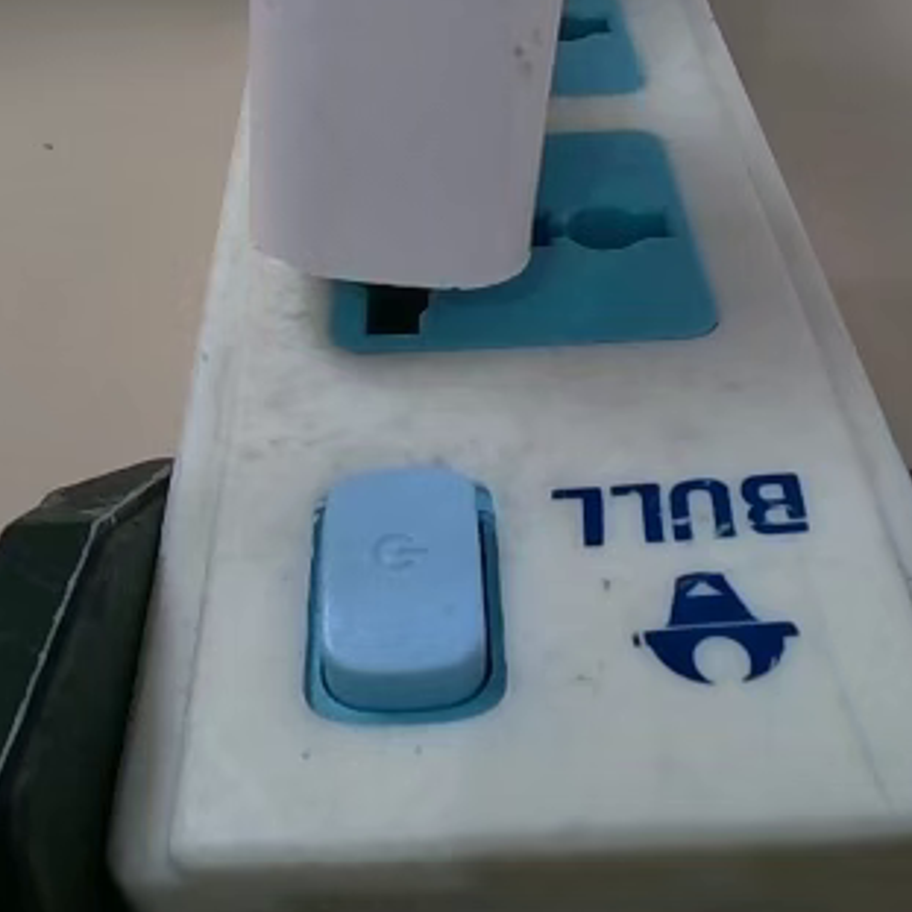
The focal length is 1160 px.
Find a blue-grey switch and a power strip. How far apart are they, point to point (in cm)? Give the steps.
Blue-grey switch: at (403, 541), depth ≈ 7.5 cm
Power strip: at (749, 728), depth ≈ 6.8 cm
Gap across the image ≈ 2.3 cm
Depth gap = 7.5 - 6.8 = 0.7 cm
Distance = √(gap across the image² + depth gap²) = √(2.3² + 0.7²) = 2.4 cm
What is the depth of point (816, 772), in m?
0.066
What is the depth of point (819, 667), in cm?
7.0
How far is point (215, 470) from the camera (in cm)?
8.3
